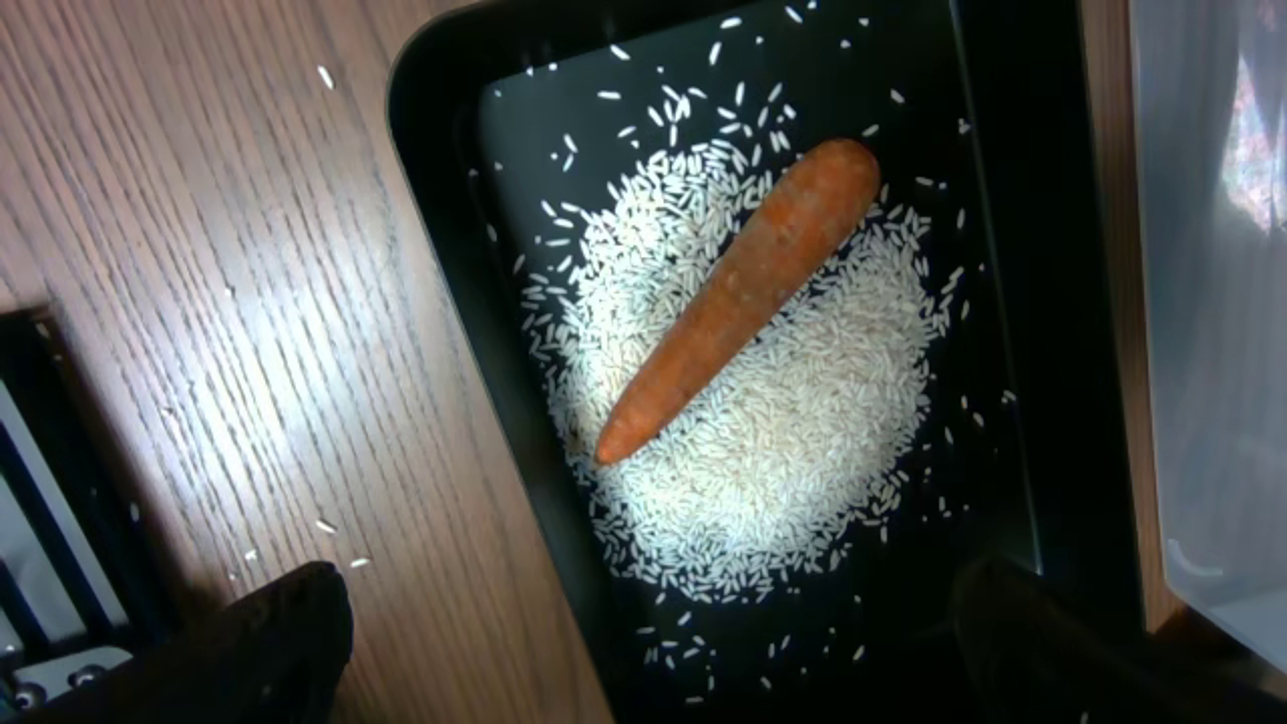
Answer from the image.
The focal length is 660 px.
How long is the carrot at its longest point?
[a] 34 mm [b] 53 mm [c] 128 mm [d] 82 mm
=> [c] 128 mm
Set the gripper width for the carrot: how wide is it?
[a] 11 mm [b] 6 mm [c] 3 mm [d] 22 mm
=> [d] 22 mm
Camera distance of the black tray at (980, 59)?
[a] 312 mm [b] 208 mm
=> [b] 208 mm
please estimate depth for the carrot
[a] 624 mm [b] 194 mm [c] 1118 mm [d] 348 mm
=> [b] 194 mm
